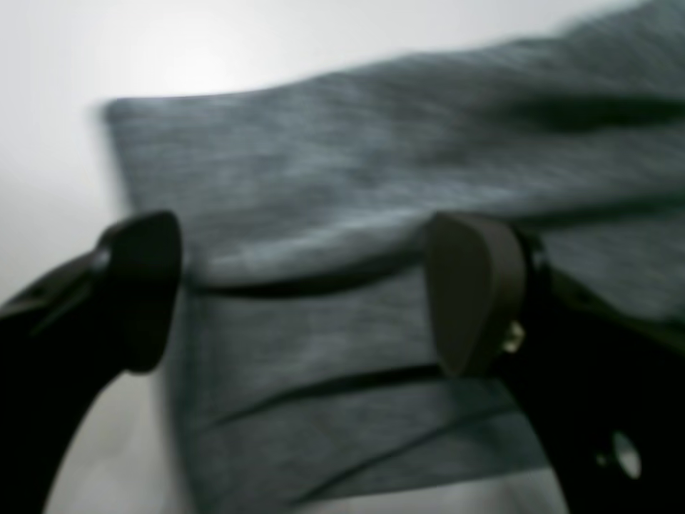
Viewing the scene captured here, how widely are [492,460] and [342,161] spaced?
133mm

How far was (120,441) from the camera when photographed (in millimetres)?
142

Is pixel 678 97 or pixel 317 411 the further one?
pixel 678 97

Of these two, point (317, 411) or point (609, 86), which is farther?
point (609, 86)

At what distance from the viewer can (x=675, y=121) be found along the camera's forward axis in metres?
0.178

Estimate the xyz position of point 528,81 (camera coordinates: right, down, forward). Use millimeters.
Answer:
(76, -73, 167)

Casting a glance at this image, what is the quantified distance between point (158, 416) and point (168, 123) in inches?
4.54

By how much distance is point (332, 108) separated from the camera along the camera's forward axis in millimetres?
160

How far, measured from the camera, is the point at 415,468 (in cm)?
15.0

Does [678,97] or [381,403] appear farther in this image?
[678,97]

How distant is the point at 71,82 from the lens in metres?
0.143

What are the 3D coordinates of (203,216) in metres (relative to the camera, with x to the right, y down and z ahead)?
(-0.057, -0.016, 0.154)

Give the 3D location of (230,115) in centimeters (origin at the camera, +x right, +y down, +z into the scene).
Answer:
(-4.5, -5.7, 15.3)

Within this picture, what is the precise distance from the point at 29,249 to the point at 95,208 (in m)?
0.030

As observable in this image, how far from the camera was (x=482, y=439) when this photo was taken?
0.510ft

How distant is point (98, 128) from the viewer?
0.144m

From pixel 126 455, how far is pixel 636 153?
0.242 metres

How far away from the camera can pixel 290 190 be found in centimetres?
15.9

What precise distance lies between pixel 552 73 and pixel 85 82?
18.9 cm

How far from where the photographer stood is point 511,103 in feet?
0.556

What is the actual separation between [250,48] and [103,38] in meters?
0.058
